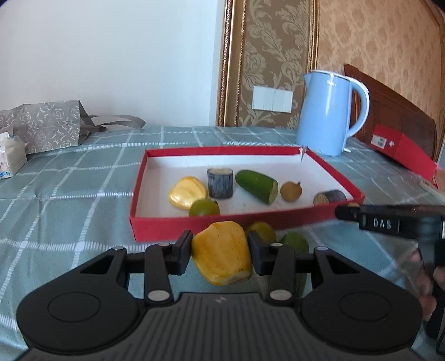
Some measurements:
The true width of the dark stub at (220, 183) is 34 mm.
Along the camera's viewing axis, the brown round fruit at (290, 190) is 289 mm out.
